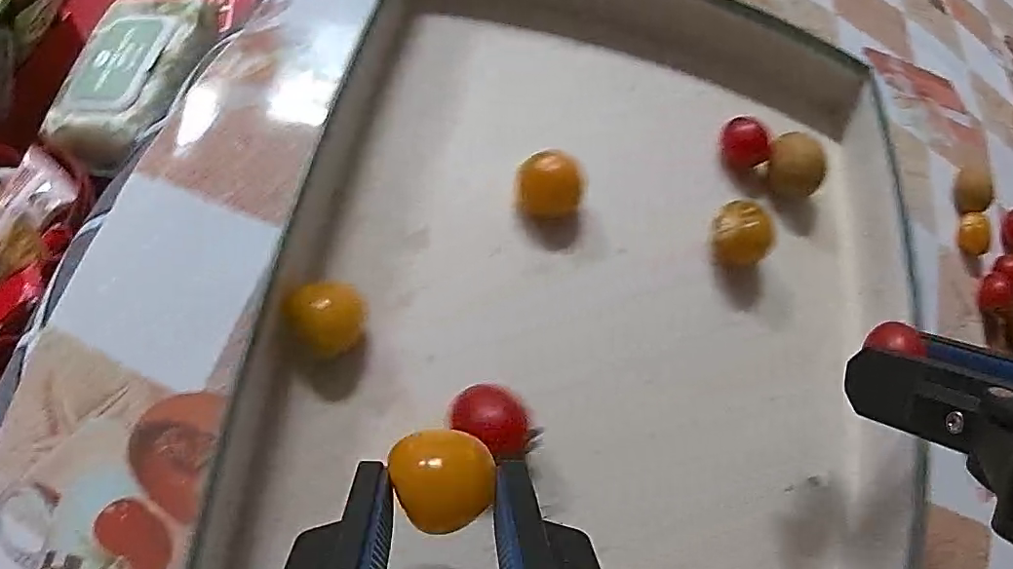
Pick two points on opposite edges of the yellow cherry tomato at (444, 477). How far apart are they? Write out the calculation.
Physical size ~ 2.1 cm
Edges: (428, 430), (461, 527)
Size in the image = sqrt((461 - 428)**2 + (527 - 430)**2) = 102 px
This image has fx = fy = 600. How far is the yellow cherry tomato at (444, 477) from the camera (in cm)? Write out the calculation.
Depth = focal length * physical size / size in the image = 600 * 2.1 / 102 = 12.4 cm
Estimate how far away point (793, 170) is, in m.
0.19
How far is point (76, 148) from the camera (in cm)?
35.2
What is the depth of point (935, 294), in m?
0.21
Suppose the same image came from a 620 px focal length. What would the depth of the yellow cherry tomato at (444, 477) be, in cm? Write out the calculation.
Depth = focal length * physical size / size in the image = 620 * 2.1 / 102 = 12.8 cm
